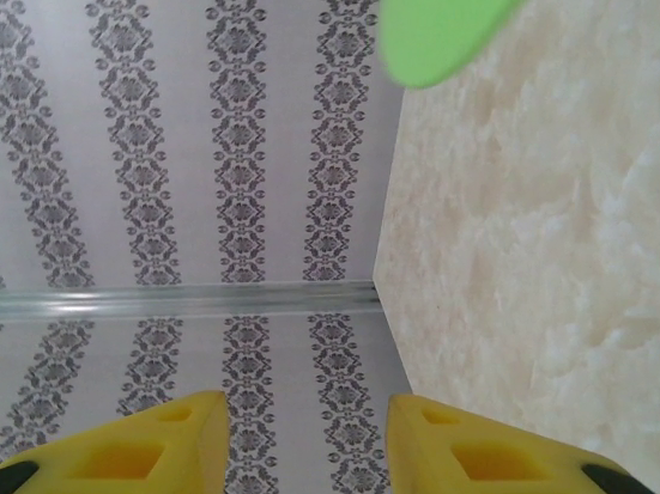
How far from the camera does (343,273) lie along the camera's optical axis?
0.786 m

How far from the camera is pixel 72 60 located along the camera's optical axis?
1.769 ft

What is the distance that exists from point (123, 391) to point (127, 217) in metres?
0.245

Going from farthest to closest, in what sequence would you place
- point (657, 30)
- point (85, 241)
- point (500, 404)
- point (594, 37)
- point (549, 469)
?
1. point (85, 241)
2. point (500, 404)
3. point (594, 37)
4. point (657, 30)
5. point (549, 469)

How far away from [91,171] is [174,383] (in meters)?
0.312

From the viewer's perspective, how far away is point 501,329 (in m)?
0.373

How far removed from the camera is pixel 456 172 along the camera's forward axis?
444mm

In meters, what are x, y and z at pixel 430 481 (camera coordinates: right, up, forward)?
(0.014, -0.032, 0.064)

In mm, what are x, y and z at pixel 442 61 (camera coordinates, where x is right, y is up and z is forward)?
(19, 31, 80)

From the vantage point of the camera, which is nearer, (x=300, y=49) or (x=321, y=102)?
(x=300, y=49)

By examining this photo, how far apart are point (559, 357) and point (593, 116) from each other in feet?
0.480

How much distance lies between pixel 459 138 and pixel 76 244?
56.3cm

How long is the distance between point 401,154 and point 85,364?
0.523m

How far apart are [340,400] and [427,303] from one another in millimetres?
212

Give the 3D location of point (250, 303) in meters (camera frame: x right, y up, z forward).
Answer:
(-0.130, -0.092, 0.765)

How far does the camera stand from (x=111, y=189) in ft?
2.099

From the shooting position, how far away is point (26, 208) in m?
0.637

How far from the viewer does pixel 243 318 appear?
75.3 centimetres

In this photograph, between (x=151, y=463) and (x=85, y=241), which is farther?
(x=85, y=241)

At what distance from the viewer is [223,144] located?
62.8cm

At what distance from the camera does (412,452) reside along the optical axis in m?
0.074

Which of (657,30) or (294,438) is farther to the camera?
(294,438)

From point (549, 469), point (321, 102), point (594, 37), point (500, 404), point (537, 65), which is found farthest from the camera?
point (321, 102)
